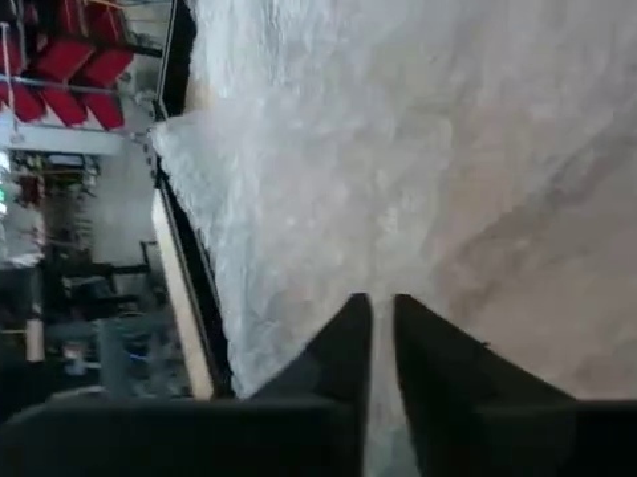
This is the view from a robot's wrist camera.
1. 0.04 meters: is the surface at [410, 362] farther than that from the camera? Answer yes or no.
Yes
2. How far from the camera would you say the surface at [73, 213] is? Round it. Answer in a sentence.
The surface at [73, 213] appears at a camera distance of 4.4 meters.
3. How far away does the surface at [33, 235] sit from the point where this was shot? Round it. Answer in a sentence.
The distance from the camera to the surface at [33, 235] is 4.2 meters.
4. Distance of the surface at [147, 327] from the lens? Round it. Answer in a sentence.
From where the picture was taken, the surface at [147, 327] is about 2.3 meters away.
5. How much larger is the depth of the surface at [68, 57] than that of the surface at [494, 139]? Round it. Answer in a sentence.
The difference in camera distance, the surface at [68, 57] minus the surface at [494, 139], is 3.0 meters.
